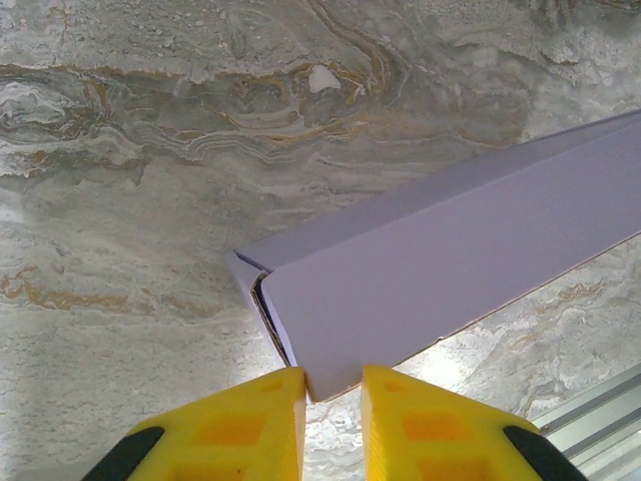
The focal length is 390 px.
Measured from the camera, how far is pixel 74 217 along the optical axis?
22.0 cm

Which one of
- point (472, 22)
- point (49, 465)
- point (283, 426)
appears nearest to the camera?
point (283, 426)

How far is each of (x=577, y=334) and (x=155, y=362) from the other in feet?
1.079

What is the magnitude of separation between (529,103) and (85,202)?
0.325 metres

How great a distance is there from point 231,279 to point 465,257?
16.1 cm

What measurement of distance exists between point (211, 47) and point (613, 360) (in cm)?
40.6

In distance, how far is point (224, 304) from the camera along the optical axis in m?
0.245

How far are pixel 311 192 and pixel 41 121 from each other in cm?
15.8

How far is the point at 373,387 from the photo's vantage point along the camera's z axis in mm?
78

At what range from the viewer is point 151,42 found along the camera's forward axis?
0.755 ft

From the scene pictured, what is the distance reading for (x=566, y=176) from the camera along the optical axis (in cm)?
14.4

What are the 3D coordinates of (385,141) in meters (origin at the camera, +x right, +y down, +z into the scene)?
(0.042, -0.069, 0.275)

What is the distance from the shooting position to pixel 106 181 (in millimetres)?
224

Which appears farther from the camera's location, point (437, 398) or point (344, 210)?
point (344, 210)

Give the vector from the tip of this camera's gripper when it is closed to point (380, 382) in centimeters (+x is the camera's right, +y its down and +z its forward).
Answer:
(1.0, -0.6, -1.3)

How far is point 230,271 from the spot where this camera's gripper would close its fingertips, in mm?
163

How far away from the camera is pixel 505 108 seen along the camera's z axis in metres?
0.305

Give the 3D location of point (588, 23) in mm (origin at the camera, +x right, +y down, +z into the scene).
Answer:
(222, -183, 328)

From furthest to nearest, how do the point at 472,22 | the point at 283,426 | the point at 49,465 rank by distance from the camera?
the point at 472,22 > the point at 49,465 > the point at 283,426

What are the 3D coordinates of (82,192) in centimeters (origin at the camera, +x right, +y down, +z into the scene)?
(-13.8, -2.7, 22.1)

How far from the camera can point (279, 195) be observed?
0.833 feet

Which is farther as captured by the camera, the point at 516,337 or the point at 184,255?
the point at 516,337

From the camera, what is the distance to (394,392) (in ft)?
0.248

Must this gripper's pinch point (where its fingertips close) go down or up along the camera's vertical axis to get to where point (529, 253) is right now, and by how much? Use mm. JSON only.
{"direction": "up", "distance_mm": 31}

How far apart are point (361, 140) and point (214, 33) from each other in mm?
114

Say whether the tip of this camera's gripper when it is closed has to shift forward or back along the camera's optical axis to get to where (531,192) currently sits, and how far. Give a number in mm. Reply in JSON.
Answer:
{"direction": "forward", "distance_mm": 45}
